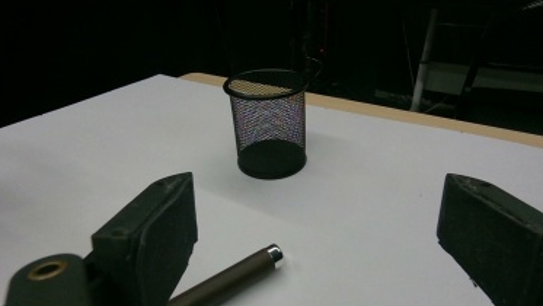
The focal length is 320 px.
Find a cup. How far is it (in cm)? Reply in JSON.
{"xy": [270, 124], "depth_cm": 31.6}
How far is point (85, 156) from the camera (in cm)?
40.7
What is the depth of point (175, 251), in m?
0.081
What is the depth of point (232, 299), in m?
0.229
